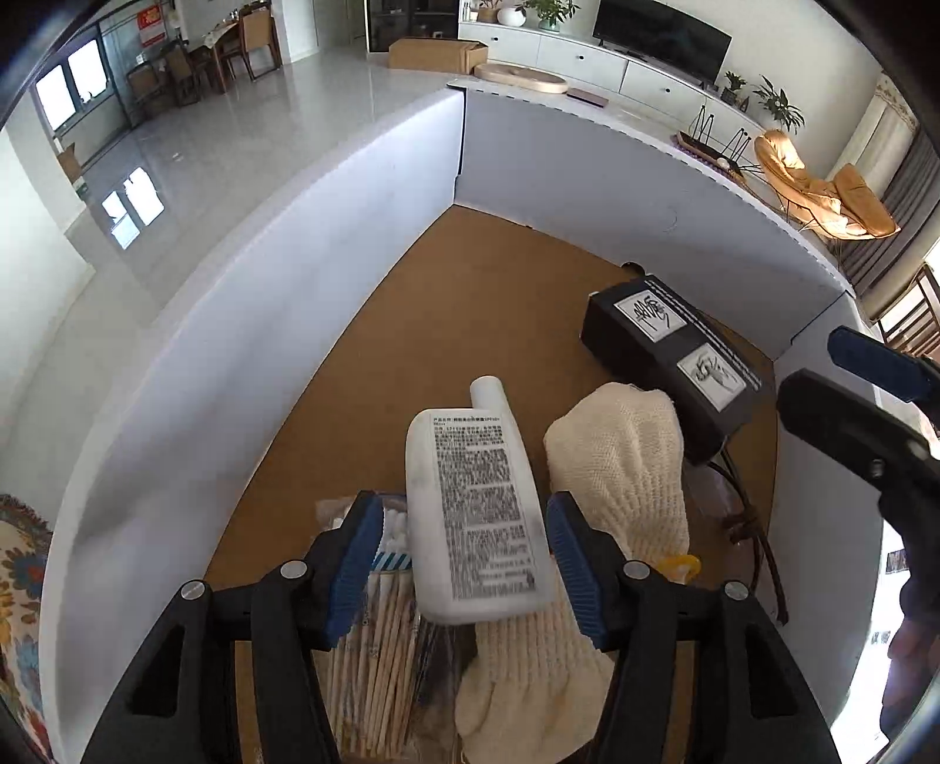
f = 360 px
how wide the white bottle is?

4.6 centimeters

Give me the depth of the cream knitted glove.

12.9 centimeters

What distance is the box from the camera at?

13.0 centimeters

